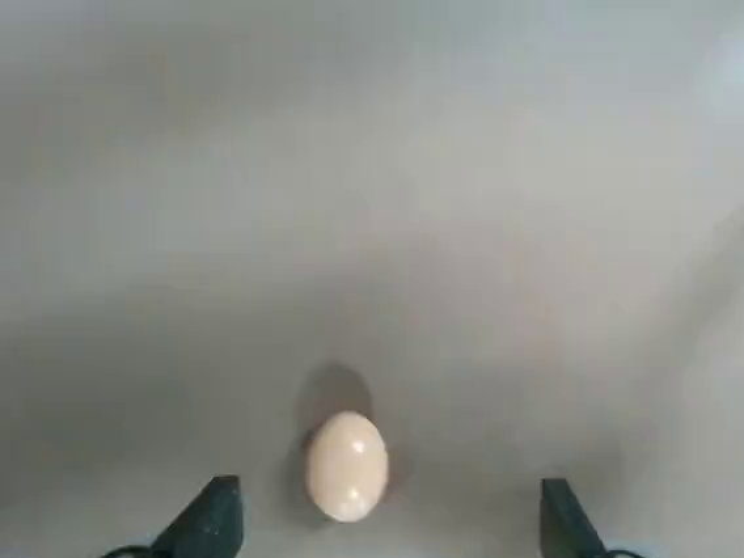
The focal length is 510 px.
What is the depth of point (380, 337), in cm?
27.5
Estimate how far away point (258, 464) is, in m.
0.266
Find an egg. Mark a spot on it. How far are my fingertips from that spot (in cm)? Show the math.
Where the fingertips would meet: at (394, 486), depth: about 15.6 cm
Egg: at (347, 472), depth: about 24.8 cm
Ahead = object depth - fingertip depth = 24.8 - 15.6 = 9.2 cm
Right of the fingertips: about -2.8 cm
Down from the fingertips: about 2.3 cm
Straight-line distance = sqrt(ahead^2 + right^2 + down^2) = sqrt(9.2^2 + (-2.8)^2 + 2.3^2) = 9.9 cm
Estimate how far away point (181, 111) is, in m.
0.227
